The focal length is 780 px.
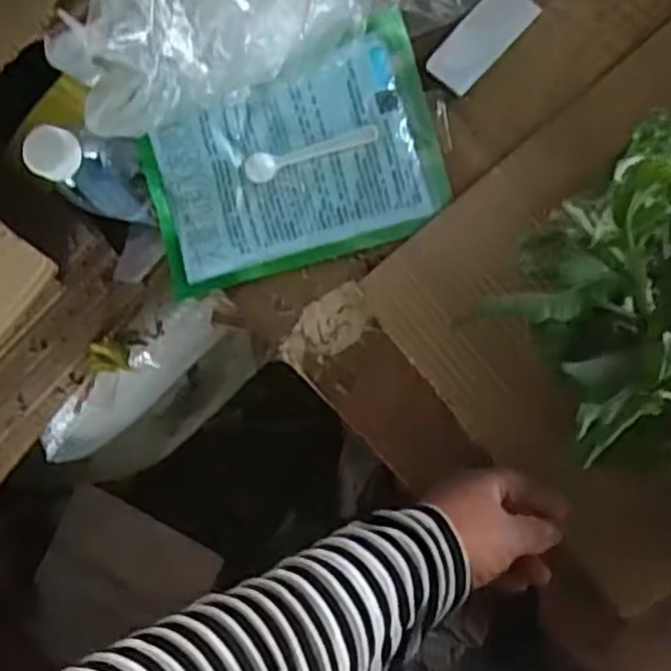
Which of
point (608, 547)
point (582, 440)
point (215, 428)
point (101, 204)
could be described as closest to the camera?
point (582, 440)

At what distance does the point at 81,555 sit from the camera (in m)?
1.166

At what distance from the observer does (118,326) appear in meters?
0.724

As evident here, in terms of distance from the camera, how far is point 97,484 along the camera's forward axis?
1152 millimetres

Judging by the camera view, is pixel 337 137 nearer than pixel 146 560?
Yes

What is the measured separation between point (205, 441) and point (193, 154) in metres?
0.665

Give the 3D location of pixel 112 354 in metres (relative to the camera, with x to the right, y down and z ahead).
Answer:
(-0.208, 0.017, 0.730)

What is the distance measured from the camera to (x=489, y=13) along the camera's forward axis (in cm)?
52.2

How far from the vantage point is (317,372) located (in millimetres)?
549

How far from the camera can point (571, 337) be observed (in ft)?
1.473

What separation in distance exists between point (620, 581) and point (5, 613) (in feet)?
3.547

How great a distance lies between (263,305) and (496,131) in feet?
0.649

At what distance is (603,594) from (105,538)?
83.8 centimetres

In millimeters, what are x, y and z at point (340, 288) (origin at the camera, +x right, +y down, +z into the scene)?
(3, -32, 546)

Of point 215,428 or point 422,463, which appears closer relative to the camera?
point 422,463

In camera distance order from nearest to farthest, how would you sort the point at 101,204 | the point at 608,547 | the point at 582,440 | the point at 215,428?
the point at 582,440, the point at 608,547, the point at 101,204, the point at 215,428

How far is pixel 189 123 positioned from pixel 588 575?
40.6 cm

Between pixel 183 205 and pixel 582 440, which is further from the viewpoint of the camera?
pixel 183 205

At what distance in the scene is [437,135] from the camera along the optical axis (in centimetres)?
52.8

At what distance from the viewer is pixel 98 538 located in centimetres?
116.1

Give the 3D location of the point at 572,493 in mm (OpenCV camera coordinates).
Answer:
(155, 103, 508)

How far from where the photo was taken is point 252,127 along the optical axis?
53.5 centimetres

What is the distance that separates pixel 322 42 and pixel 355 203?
107 mm
